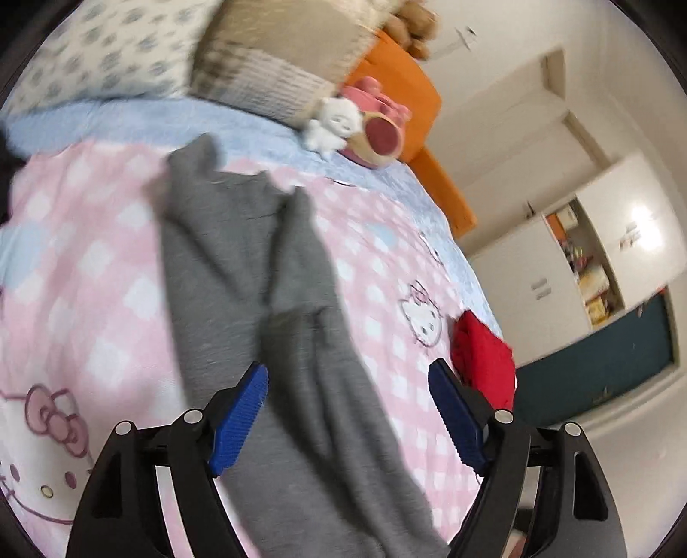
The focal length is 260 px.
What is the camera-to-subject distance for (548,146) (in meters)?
1.608

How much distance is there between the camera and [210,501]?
0.134 feet

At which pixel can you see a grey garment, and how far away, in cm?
(241, 275), 27.0 cm

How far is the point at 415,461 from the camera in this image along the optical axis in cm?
32.7

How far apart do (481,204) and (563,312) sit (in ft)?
4.211

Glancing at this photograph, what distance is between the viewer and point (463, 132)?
66.76 inches

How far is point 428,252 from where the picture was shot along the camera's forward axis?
2.445 feet

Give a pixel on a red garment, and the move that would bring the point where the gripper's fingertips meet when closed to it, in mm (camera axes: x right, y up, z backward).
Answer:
(485,356), offset (335, -114, -422)

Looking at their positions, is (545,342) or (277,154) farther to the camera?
(545,342)

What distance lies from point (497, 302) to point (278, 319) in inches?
79.54

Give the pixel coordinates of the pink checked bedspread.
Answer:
(86, 279)

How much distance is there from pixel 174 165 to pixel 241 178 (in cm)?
11.7

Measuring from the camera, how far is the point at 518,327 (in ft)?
5.671

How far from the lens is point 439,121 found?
150.2 centimetres

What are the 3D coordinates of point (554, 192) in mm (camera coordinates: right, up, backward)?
(1880, 907, -1677)

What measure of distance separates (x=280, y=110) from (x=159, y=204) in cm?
43.3

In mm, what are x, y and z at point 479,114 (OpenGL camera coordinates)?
(1047, 1389, -1507)

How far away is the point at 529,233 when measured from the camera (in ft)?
5.194

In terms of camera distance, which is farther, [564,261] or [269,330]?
[564,261]

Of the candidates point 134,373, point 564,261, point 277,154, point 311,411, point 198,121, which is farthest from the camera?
point 564,261
